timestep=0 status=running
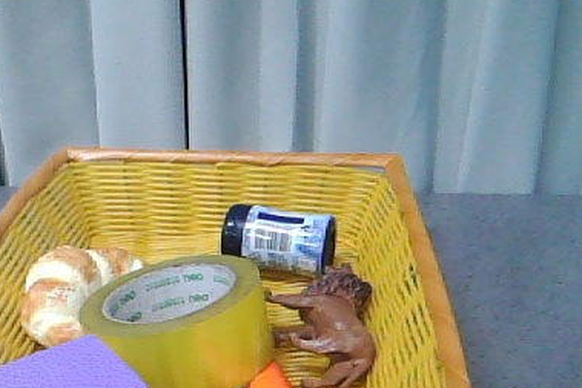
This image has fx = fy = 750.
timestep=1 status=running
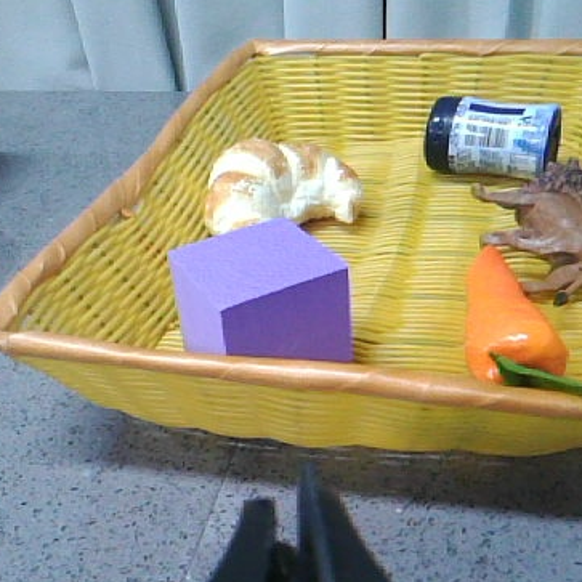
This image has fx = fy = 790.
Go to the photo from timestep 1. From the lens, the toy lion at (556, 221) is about 0.424 m away.
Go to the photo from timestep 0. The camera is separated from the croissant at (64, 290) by 0.479 m.
